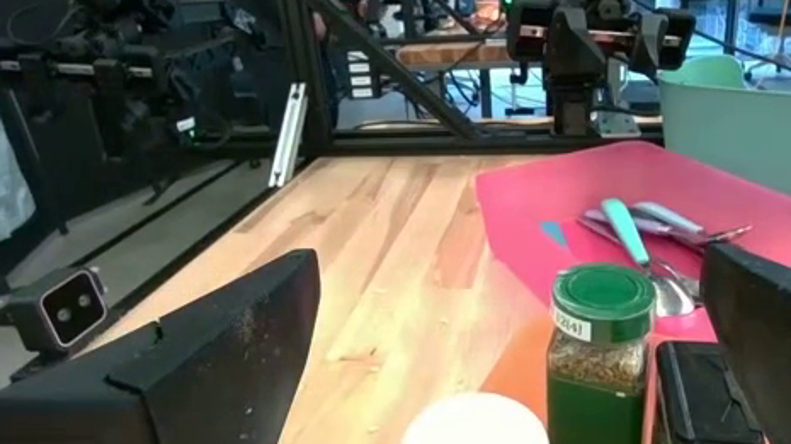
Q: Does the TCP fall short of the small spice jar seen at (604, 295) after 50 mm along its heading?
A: Yes
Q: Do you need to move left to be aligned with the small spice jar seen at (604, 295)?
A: No
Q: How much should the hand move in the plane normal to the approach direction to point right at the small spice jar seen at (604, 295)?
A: 42 mm to the right, then 68 mm down
